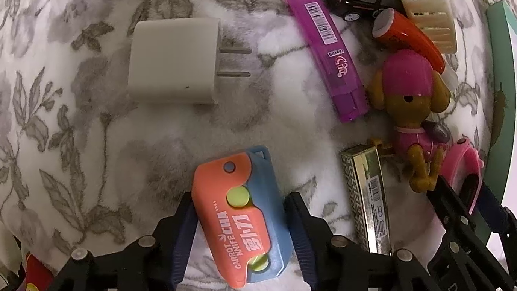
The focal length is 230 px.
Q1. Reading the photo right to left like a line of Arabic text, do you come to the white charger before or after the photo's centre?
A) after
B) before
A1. A

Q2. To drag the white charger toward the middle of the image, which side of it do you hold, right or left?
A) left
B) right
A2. B

